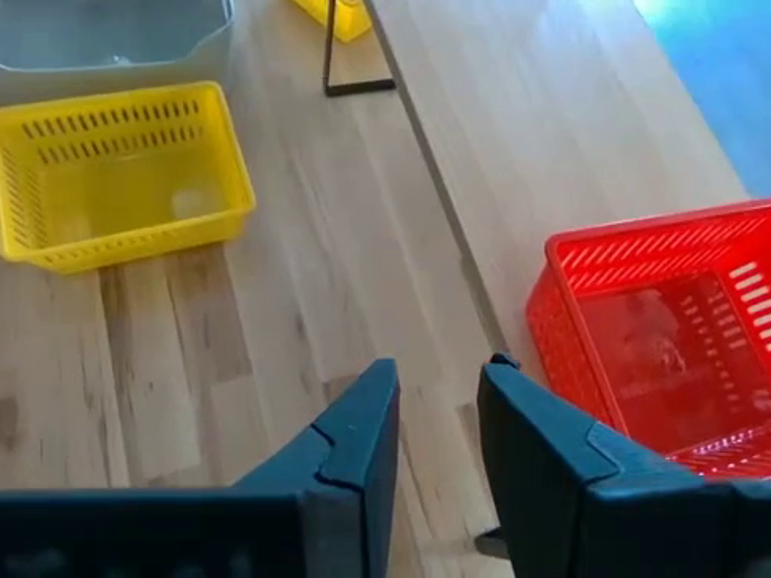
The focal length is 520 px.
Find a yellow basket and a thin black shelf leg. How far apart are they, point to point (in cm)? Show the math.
Yellow basket: pixel (119, 179), depth ≈ 40.3 cm
Thin black shelf leg: pixel (379, 85), depth ≈ 49.4 cm
Offset across the image ≈ 22.7 cm
Depth offset = 49.4 - 40.3 = 9.1 cm
Straight-line distance = √(offset across the image² + depth offset²) = √(22.7² + 9.1²) = 24.5 cm
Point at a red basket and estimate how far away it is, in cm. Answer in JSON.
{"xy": [712, 329], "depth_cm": 28.5}
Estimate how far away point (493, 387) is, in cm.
9.2
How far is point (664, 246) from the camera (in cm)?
24.8
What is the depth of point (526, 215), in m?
0.29
